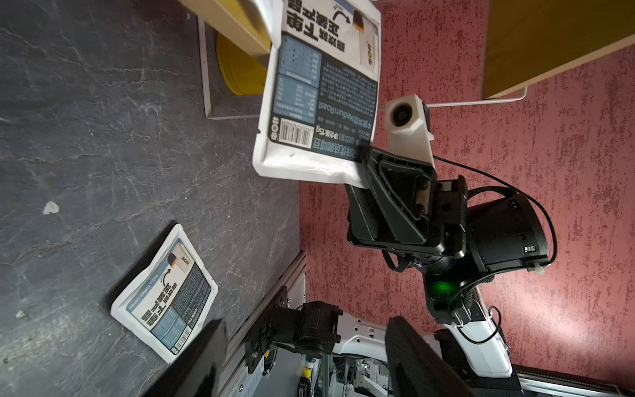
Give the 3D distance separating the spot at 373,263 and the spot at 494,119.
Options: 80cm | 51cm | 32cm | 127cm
51cm
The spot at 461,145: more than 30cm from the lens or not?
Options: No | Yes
Yes
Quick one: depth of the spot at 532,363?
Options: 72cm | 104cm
72cm
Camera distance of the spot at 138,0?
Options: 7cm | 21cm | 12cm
21cm
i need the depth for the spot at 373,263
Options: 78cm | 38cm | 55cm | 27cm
78cm
